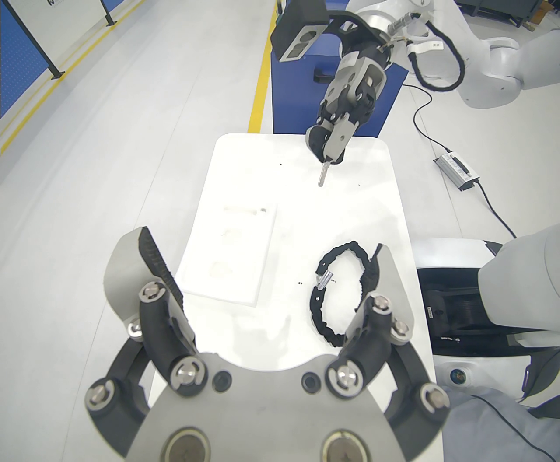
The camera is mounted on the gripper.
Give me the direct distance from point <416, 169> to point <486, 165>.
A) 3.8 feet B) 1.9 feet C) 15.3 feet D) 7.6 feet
B) 1.9 feet

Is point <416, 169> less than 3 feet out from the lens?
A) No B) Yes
A) No

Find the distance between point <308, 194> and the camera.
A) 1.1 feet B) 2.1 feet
B) 2.1 feet

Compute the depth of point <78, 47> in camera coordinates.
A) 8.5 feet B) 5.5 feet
A) 8.5 feet

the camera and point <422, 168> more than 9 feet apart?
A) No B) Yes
A) No

